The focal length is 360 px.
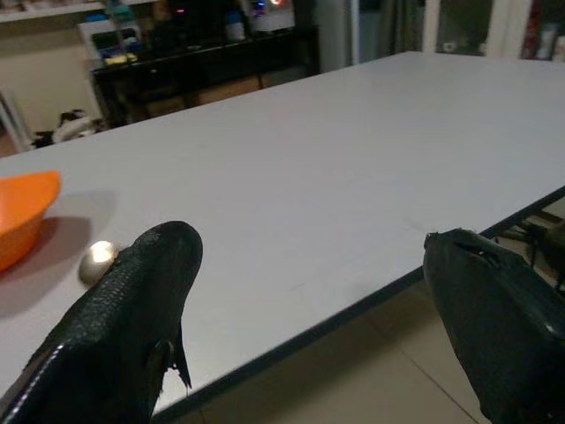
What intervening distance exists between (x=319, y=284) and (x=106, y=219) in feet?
0.906

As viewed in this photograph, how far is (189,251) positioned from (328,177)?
1.167 ft

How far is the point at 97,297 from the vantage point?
0.064m

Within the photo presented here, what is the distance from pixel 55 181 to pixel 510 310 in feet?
1.478

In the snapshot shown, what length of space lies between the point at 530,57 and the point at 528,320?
135.0 centimetres

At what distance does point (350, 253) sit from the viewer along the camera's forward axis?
31.1 cm

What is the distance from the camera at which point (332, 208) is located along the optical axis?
1.238ft

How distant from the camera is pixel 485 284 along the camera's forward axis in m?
0.074

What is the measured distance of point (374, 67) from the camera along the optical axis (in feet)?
3.027

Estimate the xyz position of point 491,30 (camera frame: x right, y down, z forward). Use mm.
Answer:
(638, -577, 1123)

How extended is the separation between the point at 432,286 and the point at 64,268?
1.177 ft

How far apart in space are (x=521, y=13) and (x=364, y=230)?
111.8cm

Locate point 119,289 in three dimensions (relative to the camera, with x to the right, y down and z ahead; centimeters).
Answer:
(-3.0, 1.4, 6.6)

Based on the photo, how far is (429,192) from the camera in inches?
14.97

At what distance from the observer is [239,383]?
237 mm

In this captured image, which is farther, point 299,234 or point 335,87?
point 335,87

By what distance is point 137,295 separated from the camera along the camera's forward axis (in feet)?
0.215

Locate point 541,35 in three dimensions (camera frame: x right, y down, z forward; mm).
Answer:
(755, -533, 1071)

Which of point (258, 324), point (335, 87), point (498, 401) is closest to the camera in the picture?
point (498, 401)

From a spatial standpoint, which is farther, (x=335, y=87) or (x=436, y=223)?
(x=335, y=87)

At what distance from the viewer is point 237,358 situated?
0.780 ft

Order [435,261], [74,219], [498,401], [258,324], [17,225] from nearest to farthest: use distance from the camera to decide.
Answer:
[498,401]
[435,261]
[258,324]
[17,225]
[74,219]

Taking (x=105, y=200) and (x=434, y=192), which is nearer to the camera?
(x=434, y=192)
